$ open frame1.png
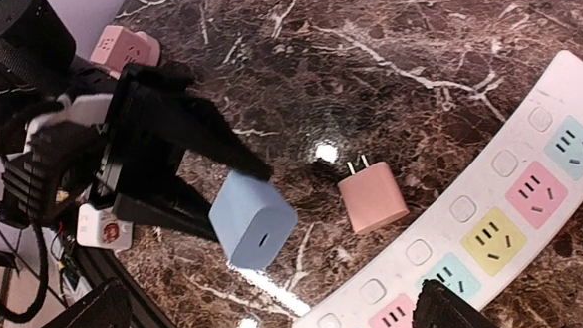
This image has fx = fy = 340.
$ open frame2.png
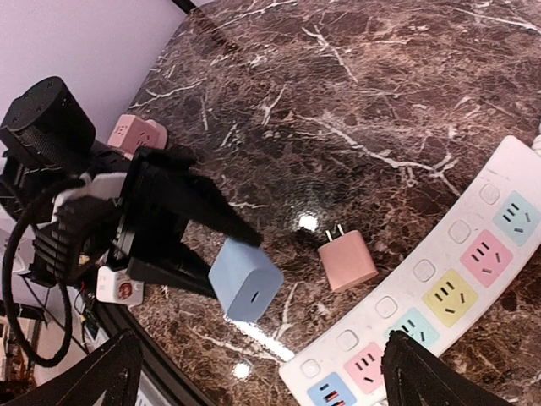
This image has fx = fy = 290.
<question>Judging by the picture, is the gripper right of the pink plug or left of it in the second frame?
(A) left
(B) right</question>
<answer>(B) right</answer>
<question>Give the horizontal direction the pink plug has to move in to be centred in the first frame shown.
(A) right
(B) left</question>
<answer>(A) right</answer>
